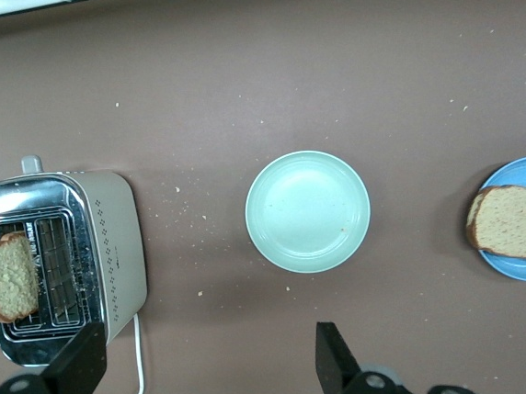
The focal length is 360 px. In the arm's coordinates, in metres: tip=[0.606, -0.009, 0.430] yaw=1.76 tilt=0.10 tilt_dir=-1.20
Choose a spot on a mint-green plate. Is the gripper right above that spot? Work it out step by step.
Mint-green plate: at (308, 207)
Spot straight below the gripper: (253, 205)
Gap right in the image ≈ 0.090 m
Gap up in the image ≈ -0.005 m
Image right, in the arm's axes = (cos(yaw), sin(yaw)) = (cos(1.76), sin(1.76)) = (-0.188, 0.982)
Image up, in the arm's axes = (-sin(yaw), cos(yaw)) = (-0.982, -0.188)
Move = gap right × image right + gap up × image up = 0.090 × (-0.188, 0.982) + (-0.005) × (-0.982, -0.188) = (-0.012, 0.089) m
Target = tip + move = (0.606, -0.009) + (-0.012, 0.089) = (0.594, 0.080) m
Distance to move = √((-0.012)² + 0.089²) = 0.090 m
Lined up (within 0.02 m)? 0.090 ≥ 0.02, so no
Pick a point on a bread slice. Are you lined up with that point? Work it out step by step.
Bread slice: at (7, 289)
Spot straight below the gripper: (253, 205)
Gap right in the image ≈ -0.290 m
Gap up in the image ≈ -0.075 m
Image right, in the arm's axes = (cos(yaw), sin(yaw)) = (cos(1.76), sin(1.76)) = (-0.188, 0.982)
Image up, in the arm's axes = (-sin(yaw), cos(yaw)) = (-0.982, -0.188)
Move = gap right × image right + gap up × image up = -0.290 × (-0.188, 0.982) + (-0.075) × (-0.982, -0.188) = (0.128, -0.271) m
Target = tip + move = (0.606, -0.009) + (0.128, -0.271) = (0.734, -0.280) m
Distance to move = √(0.128² + (-0.271)²) = 0.300 m
Lined up (within 0.02 m)? 0.300 ≥ 0.02, so no
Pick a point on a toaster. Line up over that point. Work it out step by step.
Toaster: at (77, 218)
Spot straight below the gripper: (253, 205)
Gap right in the image ≈ -0.208 m
Gap up in the image ≈ 0.009 m, after correcting for the viewing angle (in raw pixels, the point is below the landing spot)
Image right, in the arm's axes = (cos(yaw), sin(yaw)) = (cos(1.76), sin(1.76)) = (-0.188, 0.982)
Image up, in the arm's axes = (-sin(yaw), cos(yaw)) = (-0.982, -0.188)
Move = gap right × image right + gap up × image up = -0.208 × (-0.188, 0.982) + 0.009 × (-0.982, -0.188) = (0.030, -0.206) m
Target = tip + move = (0.606, -0.009) + (0.030, -0.206) = (0.636, -0.215) m
Distance to move = √(0.030² + (-0.206)²) = 0.208 m
Lined up before moving (within 0.02 m)? 0.208 ≥ 0.02, so no
